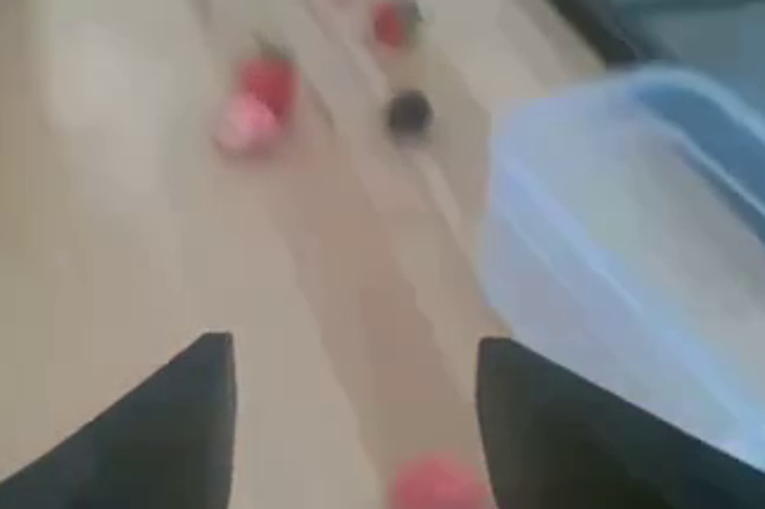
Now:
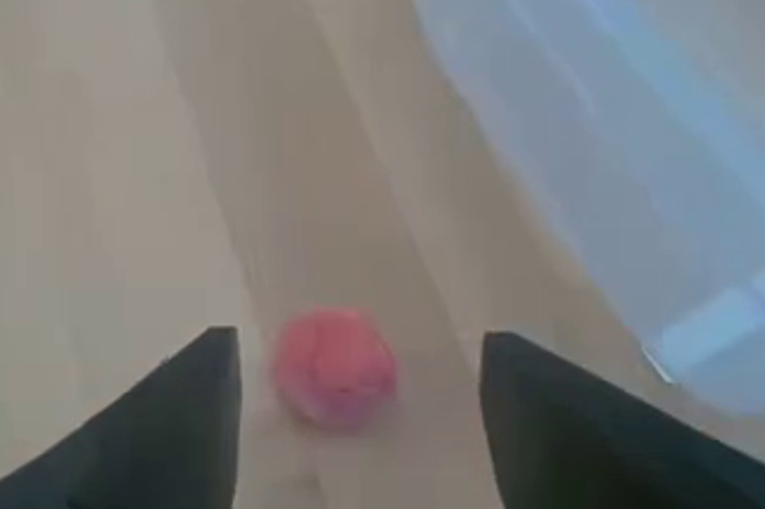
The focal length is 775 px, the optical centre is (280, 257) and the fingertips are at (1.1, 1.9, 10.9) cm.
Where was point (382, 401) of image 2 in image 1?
out of view
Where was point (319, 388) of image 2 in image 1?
out of view
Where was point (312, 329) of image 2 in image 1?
[414, 472]
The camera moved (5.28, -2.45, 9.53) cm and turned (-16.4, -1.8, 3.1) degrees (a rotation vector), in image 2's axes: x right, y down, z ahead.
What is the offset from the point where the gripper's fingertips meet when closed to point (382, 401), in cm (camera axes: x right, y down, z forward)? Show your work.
Match in image 1: out of view, so can't triangulate
Depth ≈ 19.6 cm
Right of the camera = (x − centre x) × depth ÷ focal length = (382 − 280) × 19.6 ÷ 775 = 2.6 cm
Down from the camera = (y − centre y) × depth ÷ focal length = (401 − 257) × 19.6 ÷ 775 = 3.6 cm
Offset = (right, down, depth) − fingertips = (2.6, 3.6, 19.6) − (1.1, 1.9, 10.9) = (1.5, 1.7, 8.7) cm
Would closing now pinch that exact spot? no
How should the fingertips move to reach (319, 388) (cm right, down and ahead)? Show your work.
Match in image 1: out of view, so can't triangulate
Depth ≈ 18.7 cm
Right of the camera = (x − centre x) × depth ÷ focal length = (319 − 280) × 18.7 ÷ 775 = 0.9 cm
Down from the camera = (y − centre y) × depth ÷ focal length = (388 − 257) × 18.7 ÷ 775 = 3.2 cm
Offset = (right, down, depth) − fingertips = (0.9, 3.2, 18.7) − (1.1, 1.9, 10.9) = (-0.2, 1.3, 7.8) cm
Would closing now pinch that exact spot? no
